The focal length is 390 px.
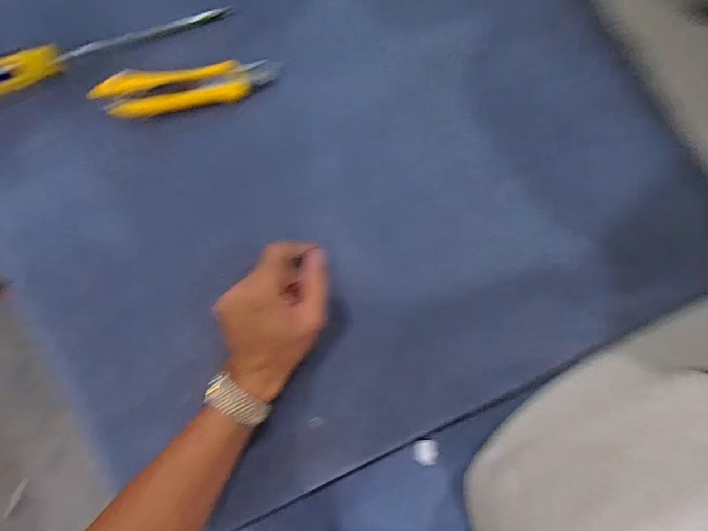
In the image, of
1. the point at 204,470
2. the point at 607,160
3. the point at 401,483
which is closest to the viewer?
the point at 204,470

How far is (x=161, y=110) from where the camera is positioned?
36.8 centimetres

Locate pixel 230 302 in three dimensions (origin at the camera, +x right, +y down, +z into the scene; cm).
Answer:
(-10.4, 3.1, 33.1)

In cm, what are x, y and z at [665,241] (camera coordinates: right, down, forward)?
(26.9, -2.0, 33.8)

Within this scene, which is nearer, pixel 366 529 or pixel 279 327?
pixel 279 327

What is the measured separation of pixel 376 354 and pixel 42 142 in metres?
0.39

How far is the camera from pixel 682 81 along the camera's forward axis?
11.87 inches

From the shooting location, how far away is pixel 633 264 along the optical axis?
349 mm

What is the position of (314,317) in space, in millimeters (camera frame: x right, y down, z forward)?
(-34, 45, 340)

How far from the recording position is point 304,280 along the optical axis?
33.8cm

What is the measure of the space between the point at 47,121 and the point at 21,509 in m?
1.65

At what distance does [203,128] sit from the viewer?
14.78 inches

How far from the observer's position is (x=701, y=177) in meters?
0.32

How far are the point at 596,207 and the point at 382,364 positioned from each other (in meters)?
0.24

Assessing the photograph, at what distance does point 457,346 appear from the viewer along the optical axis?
0.38 m

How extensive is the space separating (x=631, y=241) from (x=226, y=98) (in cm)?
38.9

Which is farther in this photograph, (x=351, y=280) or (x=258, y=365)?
(x=351, y=280)

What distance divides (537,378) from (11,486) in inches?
71.09

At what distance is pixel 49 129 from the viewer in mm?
392

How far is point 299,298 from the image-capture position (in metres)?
0.33

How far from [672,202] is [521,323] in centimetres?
15.9

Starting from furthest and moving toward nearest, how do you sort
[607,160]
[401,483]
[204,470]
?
[401,483] → [607,160] → [204,470]
